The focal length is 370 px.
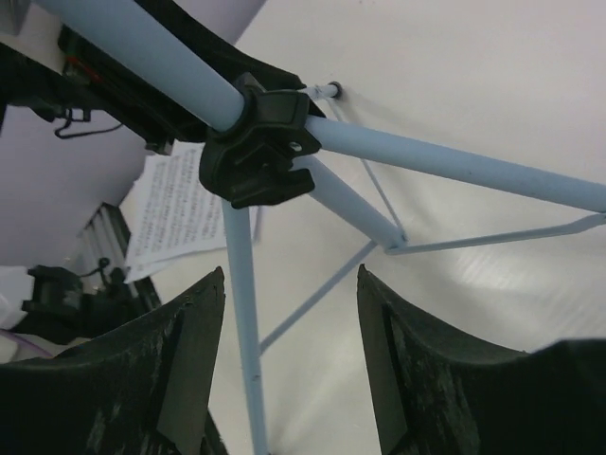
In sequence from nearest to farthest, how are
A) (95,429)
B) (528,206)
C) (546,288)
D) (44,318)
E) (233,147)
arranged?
(95,429) < (233,147) < (546,288) < (528,206) < (44,318)

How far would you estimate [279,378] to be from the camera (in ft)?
1.241

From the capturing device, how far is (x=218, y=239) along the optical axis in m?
0.507

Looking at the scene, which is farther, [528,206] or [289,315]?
[289,315]

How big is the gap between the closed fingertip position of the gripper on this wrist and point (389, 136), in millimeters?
73

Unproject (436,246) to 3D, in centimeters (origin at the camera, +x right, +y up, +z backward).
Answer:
(11.6, -1.5, -32.9)

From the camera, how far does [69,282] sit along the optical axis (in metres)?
0.494

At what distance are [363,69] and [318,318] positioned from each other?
303 mm

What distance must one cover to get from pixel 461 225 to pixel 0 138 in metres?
0.707

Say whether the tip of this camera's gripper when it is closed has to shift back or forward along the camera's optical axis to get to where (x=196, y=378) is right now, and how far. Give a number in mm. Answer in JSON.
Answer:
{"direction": "back", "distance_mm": 42}

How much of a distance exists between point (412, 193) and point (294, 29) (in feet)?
1.188

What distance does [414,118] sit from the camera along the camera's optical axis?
1.274ft

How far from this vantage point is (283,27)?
23.24 inches

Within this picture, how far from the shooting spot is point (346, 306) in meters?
0.362

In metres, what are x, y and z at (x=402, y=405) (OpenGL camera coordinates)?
(0.022, -0.039, -0.082)

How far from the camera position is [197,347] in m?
0.108

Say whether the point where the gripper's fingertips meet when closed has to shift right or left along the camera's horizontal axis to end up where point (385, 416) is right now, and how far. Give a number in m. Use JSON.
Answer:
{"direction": "right", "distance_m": 0.027}

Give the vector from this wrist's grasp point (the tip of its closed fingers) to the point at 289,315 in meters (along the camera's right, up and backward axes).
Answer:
(-0.011, -0.071, -0.247)

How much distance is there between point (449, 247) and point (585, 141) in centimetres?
13.2

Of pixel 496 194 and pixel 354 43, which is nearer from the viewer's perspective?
pixel 496 194

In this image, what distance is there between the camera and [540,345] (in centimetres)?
26.2

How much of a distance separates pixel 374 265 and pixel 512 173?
20.8 cm

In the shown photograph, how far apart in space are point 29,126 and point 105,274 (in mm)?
276

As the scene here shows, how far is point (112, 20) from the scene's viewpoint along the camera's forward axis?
0.113m

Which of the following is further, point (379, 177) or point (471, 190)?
point (379, 177)

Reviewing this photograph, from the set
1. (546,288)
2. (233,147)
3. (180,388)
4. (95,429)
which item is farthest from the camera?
(546,288)

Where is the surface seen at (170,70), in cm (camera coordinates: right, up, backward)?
(-4.7, 5.6, -13.0)
